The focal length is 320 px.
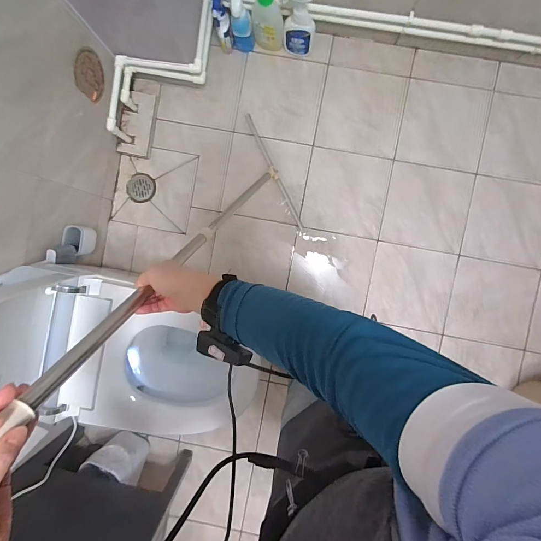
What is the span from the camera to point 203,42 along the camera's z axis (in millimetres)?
1026

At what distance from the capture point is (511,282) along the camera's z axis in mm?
1080

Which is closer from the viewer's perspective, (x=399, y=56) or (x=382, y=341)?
(x=382, y=341)

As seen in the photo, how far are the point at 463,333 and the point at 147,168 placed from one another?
129.5cm

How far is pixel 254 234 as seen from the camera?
116.3 cm

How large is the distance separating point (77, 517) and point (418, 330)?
1.357m

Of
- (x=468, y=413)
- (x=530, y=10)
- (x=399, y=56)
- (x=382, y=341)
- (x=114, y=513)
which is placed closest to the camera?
(x=468, y=413)

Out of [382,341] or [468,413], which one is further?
[382,341]

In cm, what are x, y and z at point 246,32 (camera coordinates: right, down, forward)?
(-8.1, -78.8, 104.8)

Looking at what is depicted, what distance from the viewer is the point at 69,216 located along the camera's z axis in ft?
3.291

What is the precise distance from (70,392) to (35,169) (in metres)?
0.578

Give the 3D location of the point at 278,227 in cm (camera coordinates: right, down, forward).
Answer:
(2.9, -15.9, 116.0)

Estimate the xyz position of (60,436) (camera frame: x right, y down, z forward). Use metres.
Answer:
(-0.682, 0.541, 1.055)

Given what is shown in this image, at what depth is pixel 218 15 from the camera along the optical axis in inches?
39.07

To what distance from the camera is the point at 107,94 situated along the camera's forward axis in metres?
1.048

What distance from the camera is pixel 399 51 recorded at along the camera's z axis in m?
1.076

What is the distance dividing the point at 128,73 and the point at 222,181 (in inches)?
17.75

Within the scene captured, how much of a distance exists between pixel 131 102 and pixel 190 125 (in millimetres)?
207

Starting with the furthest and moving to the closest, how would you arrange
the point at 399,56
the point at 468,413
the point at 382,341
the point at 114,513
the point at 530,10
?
the point at 114,513
the point at 399,56
the point at 530,10
the point at 382,341
the point at 468,413

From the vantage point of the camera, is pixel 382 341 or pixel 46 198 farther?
pixel 46 198

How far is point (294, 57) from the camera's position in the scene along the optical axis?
112.8cm

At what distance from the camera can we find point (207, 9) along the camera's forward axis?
3.309ft

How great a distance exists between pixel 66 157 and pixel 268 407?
1.062m
